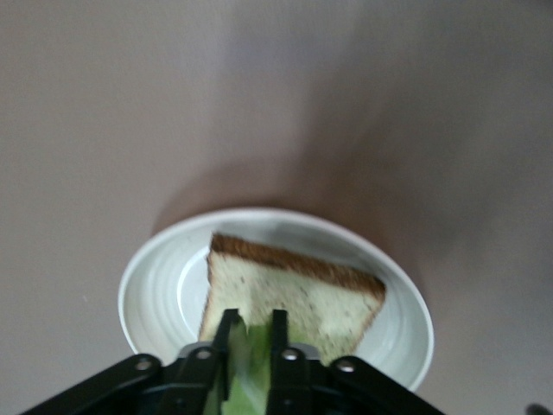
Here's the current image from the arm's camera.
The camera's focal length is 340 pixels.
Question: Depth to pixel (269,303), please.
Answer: Close to 0.207 m.

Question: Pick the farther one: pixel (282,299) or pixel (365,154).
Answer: Pixel (282,299) lies farther out.

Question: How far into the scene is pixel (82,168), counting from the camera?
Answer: Roughly 0.199 m from the viewpoint.

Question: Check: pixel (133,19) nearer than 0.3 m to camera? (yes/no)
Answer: yes

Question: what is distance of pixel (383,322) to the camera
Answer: Roughly 0.206 m from the viewpoint.

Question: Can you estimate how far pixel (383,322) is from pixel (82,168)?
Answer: Around 0.206 m, point to point.

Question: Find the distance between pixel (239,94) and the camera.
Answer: Close to 0.165 m.

